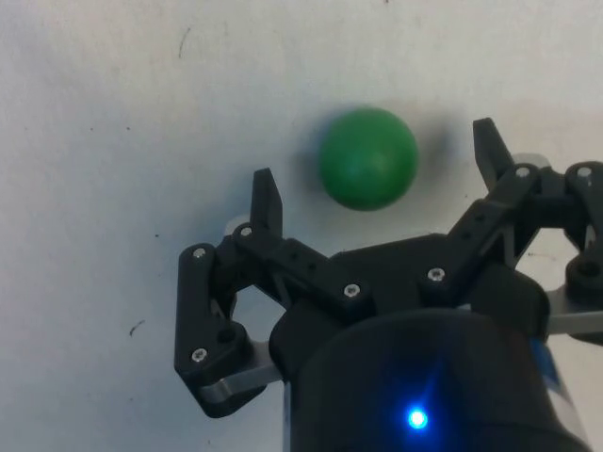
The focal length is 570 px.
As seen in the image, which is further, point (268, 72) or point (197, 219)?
point (197, 219)

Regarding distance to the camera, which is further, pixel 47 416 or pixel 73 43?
pixel 47 416

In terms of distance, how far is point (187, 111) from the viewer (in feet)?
0.801

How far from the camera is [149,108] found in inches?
9.54

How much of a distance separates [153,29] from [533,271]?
0.757 ft

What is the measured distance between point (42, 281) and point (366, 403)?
0.797 ft

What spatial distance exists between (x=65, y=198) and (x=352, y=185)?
0.137m

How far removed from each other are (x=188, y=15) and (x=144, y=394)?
0.243m

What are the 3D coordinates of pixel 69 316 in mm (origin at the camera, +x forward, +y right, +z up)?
(318, -129, -44)

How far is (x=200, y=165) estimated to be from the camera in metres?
0.261

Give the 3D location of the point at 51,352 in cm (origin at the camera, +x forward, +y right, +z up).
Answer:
(33.6, -14.6, -6.8)

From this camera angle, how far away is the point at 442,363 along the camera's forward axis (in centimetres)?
11.0

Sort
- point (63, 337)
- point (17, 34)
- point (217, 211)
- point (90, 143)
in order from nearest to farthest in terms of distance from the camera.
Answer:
point (17, 34) < point (90, 143) < point (217, 211) < point (63, 337)

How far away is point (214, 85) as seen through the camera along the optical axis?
238 mm

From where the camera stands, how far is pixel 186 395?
37.1cm

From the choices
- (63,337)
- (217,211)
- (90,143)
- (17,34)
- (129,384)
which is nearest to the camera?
(17,34)

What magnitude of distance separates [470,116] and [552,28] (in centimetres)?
4.6

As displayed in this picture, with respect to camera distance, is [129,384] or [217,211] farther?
[129,384]

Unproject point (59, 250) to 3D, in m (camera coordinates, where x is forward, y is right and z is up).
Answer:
(0.288, -0.122, -0.007)

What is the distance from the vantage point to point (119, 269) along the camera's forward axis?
0.979 ft

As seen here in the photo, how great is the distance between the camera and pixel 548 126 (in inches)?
10.28

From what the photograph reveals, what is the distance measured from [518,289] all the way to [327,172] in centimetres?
11.1

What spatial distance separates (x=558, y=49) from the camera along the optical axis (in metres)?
0.238
